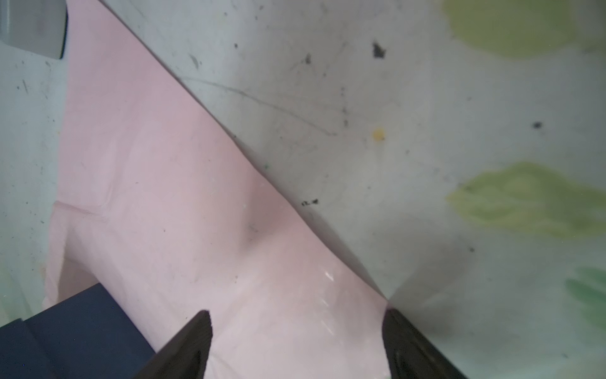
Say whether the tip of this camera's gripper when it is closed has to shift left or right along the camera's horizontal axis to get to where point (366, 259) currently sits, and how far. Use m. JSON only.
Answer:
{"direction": "right", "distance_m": 0.031}

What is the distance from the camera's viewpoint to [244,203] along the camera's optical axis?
0.369 ft

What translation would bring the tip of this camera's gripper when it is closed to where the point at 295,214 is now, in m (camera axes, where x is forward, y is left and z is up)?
(0.007, 0.000, 0.044)

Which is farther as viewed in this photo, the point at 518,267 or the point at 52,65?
the point at 52,65

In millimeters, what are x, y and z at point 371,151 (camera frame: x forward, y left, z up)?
(82, -29, 18)

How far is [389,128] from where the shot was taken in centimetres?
7.7

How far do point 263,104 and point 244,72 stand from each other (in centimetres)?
1.6

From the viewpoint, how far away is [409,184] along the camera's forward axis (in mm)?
79

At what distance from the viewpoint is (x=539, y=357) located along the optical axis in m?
0.075

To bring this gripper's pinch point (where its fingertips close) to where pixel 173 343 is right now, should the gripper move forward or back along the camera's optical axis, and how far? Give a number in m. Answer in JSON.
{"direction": "back", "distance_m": 0.022}

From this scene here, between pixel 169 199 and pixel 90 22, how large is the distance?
4.20 inches

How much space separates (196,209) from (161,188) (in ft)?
0.099

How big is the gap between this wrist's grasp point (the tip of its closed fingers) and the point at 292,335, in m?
0.034

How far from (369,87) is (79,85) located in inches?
7.48

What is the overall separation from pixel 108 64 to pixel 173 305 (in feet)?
0.517

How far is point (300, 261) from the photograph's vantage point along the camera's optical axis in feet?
0.351

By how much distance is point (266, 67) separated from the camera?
0.090 meters

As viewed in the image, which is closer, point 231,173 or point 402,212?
point 402,212

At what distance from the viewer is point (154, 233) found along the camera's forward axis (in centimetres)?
15.0

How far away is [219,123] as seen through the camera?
107 mm

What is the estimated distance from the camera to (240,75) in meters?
0.096

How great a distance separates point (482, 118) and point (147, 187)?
17.6 cm

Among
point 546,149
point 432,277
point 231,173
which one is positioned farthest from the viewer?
point 231,173

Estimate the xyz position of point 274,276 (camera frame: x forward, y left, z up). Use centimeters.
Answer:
(11.6, 1.3, -3.9)

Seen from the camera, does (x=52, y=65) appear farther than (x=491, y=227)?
Yes

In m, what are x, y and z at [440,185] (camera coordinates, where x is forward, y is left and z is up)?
(0.075, -0.051, 0.005)

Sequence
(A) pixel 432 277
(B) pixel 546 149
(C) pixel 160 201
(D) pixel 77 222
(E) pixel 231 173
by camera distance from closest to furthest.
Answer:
(B) pixel 546 149
(A) pixel 432 277
(E) pixel 231 173
(C) pixel 160 201
(D) pixel 77 222
